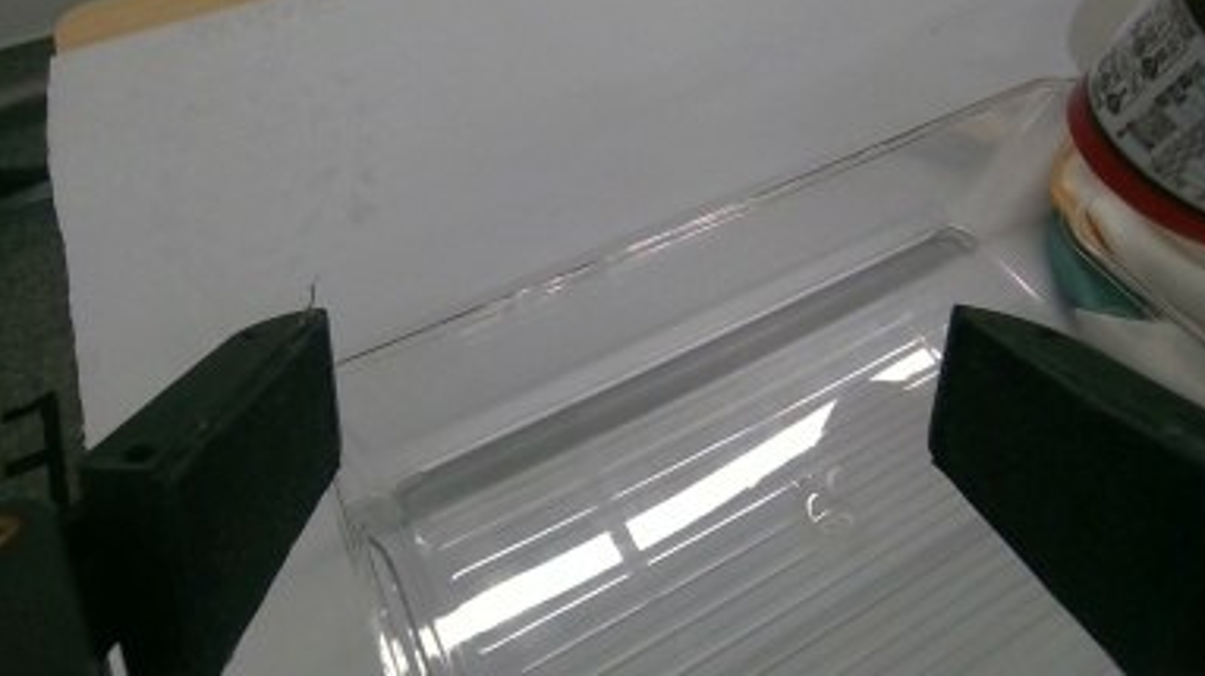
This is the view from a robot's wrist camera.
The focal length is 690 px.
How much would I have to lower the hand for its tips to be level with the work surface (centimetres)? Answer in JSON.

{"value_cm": 12.7}

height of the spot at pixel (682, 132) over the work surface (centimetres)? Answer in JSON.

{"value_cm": 0.0}

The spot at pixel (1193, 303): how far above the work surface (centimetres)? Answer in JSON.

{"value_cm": 2.9}

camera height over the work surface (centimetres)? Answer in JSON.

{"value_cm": 22.6}

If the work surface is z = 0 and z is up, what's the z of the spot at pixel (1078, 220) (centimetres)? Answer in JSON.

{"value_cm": 2.5}

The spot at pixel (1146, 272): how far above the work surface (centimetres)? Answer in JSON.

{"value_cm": 2.7}

